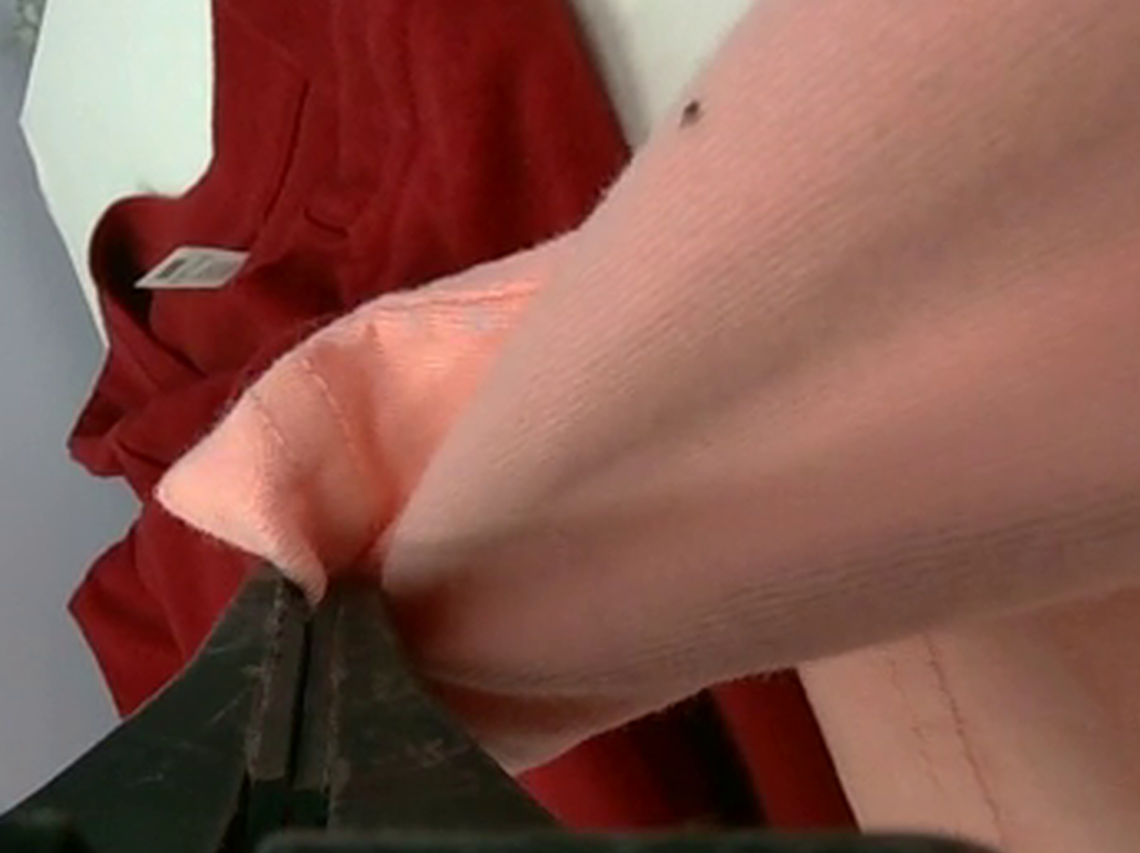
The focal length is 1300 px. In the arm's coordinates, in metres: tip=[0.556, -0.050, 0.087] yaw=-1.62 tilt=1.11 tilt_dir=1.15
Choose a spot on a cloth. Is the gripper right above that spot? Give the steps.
Cloth: at (976, 365)
Going straight down, the gripper lands at: (689, 462)
Offset right in the image: about 0.049 m
Offset up in the image: about 0.041 m
Image right, in the arm's axes = (cos(yaw), sin(yaw)) = (cos(-1.62), sin(-1.62)) = (-0.049, -0.999)
Image up, in the arm's axes = (-sin(yaw), cos(yaw)) = (0.999, -0.049)
Move = offset right * image right + offset up * image up = 0.049 * (-0.049, -0.999) + 0.041 * (0.999, -0.049) = (0.039, -0.051) m
Goal = tip + move = (0.556, -0.050) + (0.039, -0.051) = (0.595, -0.101) m
Distance to move = sqrt(0.039^2 + (-0.051)^2) = 0.064 m
Lined up (within 0.02 m)? 0.064 >= 0.02, so no
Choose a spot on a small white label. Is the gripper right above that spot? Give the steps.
Small white label: at (190, 266)
Going straight down, the gripper lands at: (689, 462)
Offset right in the image: about -0.145 m
Offset up in the image: about -0.025 m, after correcting for the viewing angle (in raw pixels, the point is above the landing spot)
Image right, in the arm's axes = (cos(yaw), sin(yaw)) = (cos(-1.62), sin(-1.62)) = (-0.049, -0.999)
Image up, in the arm's axes = (-sin(yaw), cos(yaw)) = (0.999, -0.049)
Move = offset right * image right + offset up * image up = -0.145 * (-0.049, -0.999) + (-0.025) * (0.999, -0.049) = (-0.018, 0.146) m
Goal = tip + move = (0.556, -0.050) + (-0.018, 0.146) = (0.538, 0.096) m
Distance to move = sqrt((-0.018)^2 + 0.146^2) = 0.147 m
Lined up (within 0.02 m)? 0.147 >= 0.02, so no
